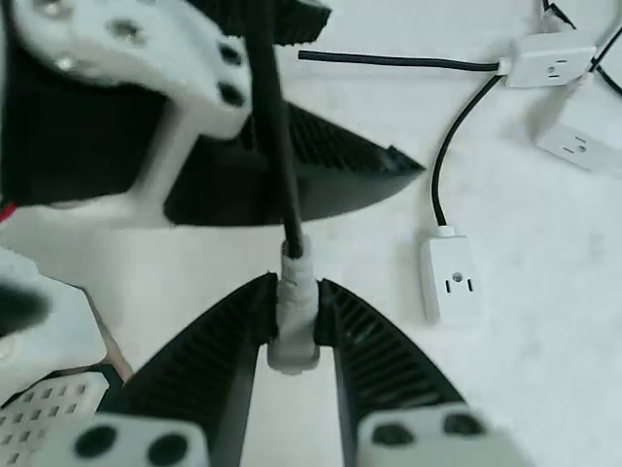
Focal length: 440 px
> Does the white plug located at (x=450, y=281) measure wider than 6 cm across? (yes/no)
no
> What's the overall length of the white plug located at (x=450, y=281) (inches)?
Maybe 2.3 in.
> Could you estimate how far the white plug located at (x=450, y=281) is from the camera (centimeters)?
Around 24.0 cm.
